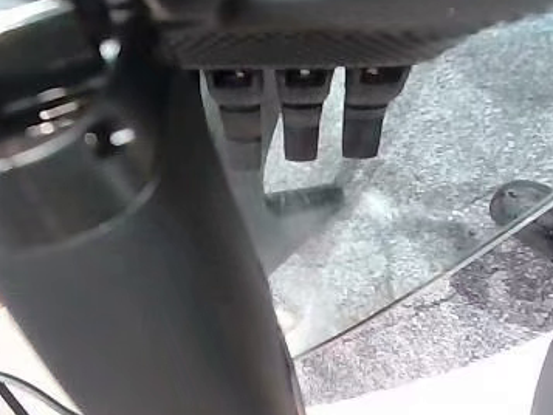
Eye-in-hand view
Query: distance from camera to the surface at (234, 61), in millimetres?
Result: 67 mm, roughly.
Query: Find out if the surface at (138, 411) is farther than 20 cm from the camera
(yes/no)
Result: no
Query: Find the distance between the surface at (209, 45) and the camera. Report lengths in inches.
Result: It's roughly 2.5 in from the lens.
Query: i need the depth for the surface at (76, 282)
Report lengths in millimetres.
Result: Estimated at 60 mm.
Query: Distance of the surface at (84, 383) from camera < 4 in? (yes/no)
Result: yes
